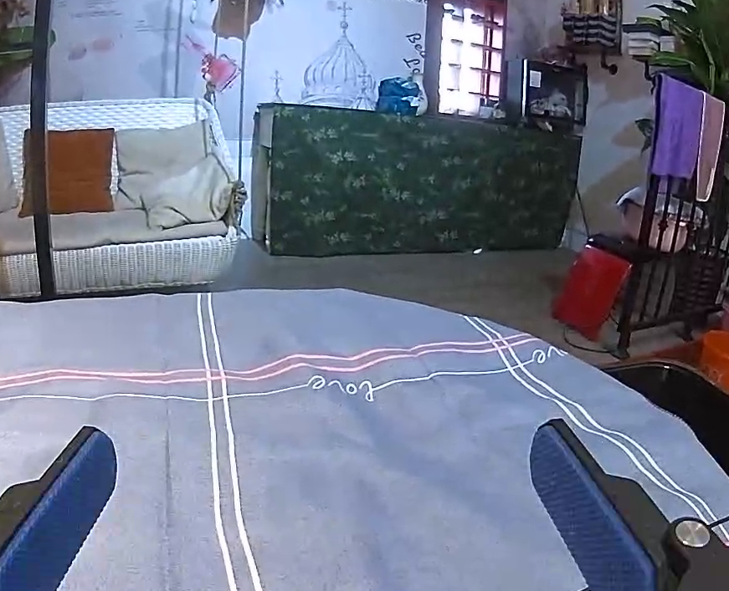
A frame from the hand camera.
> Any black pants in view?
no
> Can you measure the surface at (510, 233) to the surface at (27, 535)?
Roughly 2.94 metres.
> In this photo, does the surface at (294, 354) lie less than 0.2 metres from the point the shot was taken from?
no
